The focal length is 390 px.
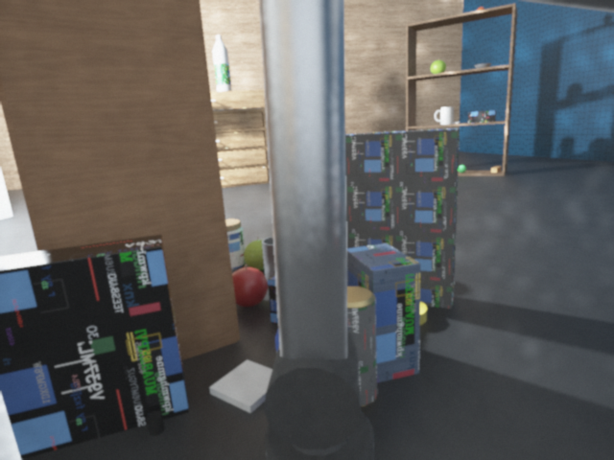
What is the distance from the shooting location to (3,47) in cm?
41.0

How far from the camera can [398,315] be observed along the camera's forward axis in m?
0.48

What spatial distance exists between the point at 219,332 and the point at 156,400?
0.16m

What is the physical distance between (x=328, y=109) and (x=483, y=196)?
1.51 metres

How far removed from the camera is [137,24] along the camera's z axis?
468 millimetres

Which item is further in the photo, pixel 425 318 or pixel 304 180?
pixel 425 318

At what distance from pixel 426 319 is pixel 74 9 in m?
0.64

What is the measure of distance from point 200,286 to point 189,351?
0.331 ft

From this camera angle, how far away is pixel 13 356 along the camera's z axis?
0.39 meters

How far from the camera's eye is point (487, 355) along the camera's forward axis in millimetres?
542

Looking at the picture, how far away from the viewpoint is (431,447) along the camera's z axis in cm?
39.6

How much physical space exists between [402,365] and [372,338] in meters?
0.09

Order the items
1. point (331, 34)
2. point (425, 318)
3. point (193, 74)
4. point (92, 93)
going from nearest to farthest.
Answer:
1. point (331, 34)
2. point (92, 93)
3. point (193, 74)
4. point (425, 318)

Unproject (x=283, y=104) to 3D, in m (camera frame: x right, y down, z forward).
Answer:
(-0.017, -0.089, 0.278)

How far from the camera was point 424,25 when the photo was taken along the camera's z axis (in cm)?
219.8

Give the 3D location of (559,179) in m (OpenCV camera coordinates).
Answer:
(1.233, -0.246, 1.904)

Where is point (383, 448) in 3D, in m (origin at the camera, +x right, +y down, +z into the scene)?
(0.078, 0.223, 0.399)

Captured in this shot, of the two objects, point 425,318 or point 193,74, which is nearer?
point 193,74

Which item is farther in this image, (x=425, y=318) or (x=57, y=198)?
(x=425, y=318)

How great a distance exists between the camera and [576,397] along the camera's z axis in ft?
1.48

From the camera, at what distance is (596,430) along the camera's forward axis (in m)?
0.40

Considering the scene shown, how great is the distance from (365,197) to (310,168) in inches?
16.47

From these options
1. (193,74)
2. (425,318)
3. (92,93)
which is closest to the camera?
(92,93)
